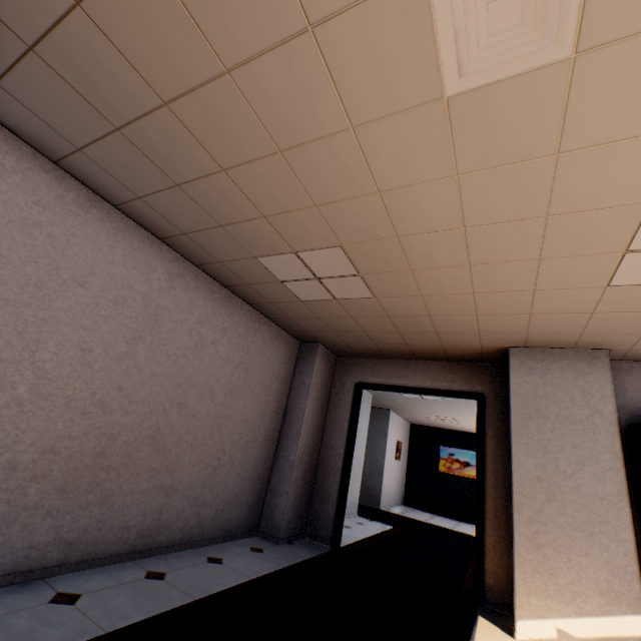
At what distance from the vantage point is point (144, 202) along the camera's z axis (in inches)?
112

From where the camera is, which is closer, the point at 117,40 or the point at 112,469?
the point at 117,40

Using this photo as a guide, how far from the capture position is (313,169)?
2139 millimetres

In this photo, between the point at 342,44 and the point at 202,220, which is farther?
the point at 202,220

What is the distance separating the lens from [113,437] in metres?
2.96

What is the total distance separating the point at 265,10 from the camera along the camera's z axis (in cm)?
139

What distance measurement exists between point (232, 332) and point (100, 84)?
288cm

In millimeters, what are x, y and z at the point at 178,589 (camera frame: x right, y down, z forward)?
(-1204, 2284, 2723)

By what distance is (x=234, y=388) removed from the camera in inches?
170

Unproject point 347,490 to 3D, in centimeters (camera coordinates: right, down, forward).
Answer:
(42, 271, 512)

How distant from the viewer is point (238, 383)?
14.4ft

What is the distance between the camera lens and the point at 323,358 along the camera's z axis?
566 centimetres

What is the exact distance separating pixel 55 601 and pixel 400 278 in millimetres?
3661

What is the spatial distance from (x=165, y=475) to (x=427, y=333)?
352 cm

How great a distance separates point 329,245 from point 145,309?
6.44ft

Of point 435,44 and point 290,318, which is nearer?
point 435,44

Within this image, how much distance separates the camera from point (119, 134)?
218cm

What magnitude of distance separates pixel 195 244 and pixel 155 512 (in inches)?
110

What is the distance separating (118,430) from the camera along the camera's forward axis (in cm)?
300

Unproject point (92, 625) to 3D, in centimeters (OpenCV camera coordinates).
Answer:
(-147, 196, 206)

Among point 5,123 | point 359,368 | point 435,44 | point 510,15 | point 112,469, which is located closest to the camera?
point 510,15

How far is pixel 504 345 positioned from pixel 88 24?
4.72 m

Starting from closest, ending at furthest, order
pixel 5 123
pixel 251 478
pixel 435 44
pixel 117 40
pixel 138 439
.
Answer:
pixel 435 44
pixel 117 40
pixel 5 123
pixel 138 439
pixel 251 478
